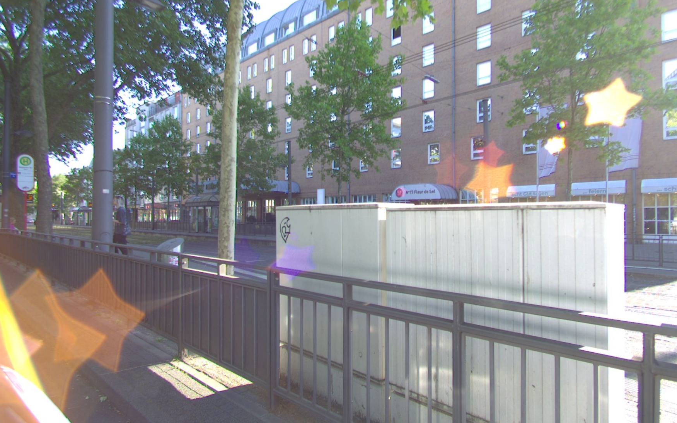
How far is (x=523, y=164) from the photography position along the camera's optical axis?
27.1 m

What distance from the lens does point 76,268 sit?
625 cm

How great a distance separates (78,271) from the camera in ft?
20.6

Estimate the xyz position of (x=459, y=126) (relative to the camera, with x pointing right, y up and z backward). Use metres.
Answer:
(9.60, 6.59, -30.54)

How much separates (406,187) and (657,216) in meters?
15.7

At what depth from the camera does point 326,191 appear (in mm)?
41047

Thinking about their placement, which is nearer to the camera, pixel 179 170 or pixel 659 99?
pixel 659 99

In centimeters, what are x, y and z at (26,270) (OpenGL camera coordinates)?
(-761, -141, -954)

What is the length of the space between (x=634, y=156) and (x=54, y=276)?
75.8 feet

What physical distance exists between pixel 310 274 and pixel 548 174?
16.7m

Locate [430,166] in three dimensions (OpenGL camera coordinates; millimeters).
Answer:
(7716, 3708, -32374)

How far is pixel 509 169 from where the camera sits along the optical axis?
91.0 ft

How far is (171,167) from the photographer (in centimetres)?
3827

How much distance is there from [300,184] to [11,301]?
37831 mm

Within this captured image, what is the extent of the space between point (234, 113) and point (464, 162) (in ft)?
92.9

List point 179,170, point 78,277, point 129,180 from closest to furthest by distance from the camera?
point 78,277 → point 179,170 → point 129,180

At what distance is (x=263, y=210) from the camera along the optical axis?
49.8 metres

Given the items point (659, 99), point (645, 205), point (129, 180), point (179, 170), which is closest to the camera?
point (659, 99)

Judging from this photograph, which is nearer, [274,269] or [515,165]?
[274,269]

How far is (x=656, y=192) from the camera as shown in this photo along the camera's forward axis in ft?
72.4

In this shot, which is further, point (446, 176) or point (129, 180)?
point (129, 180)

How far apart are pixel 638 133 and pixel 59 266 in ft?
76.9

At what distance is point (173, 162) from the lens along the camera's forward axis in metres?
38.2
